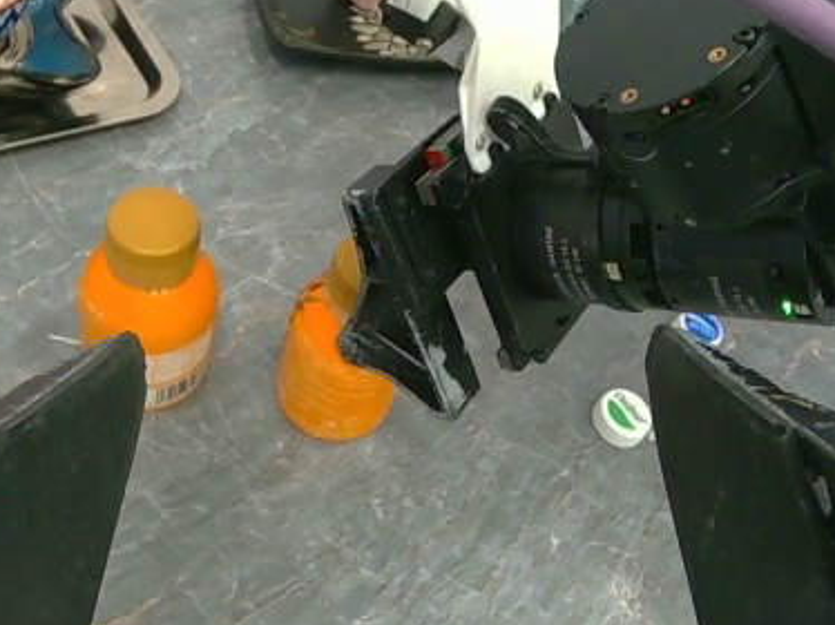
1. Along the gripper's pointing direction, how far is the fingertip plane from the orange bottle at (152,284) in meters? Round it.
Roughly 0.14 meters.
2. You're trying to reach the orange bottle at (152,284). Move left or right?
Hmm, left.
